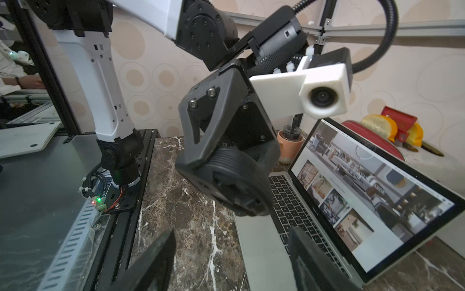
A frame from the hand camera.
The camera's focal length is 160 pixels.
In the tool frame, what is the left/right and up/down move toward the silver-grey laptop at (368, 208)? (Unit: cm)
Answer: 26.4 right and 15.6 down
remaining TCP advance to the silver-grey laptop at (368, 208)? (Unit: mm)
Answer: 169
